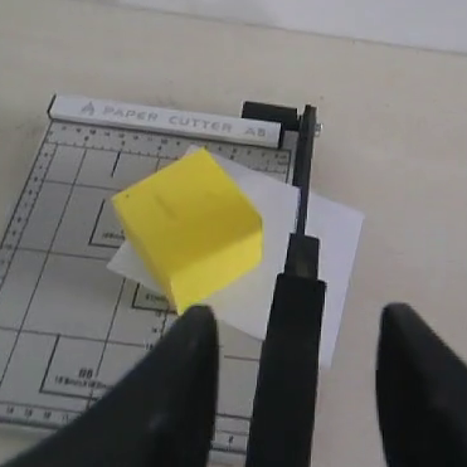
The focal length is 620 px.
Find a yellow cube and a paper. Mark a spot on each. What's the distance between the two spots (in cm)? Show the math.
Yellow cube: pixel (194, 228), depth ≈ 33.0 cm
Paper: pixel (242, 303), depth ≈ 37.2 cm
Gap in the image plane ≈ 5.3 cm
Depth gap = 37.2 - 33.0 = 4.2 cm
Total distance = √(gap in the image plane² + depth gap²) = √(5.3² + 4.2²) = 6.8 cm
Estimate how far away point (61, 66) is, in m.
0.509
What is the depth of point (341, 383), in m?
0.388
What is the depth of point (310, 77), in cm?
51.6
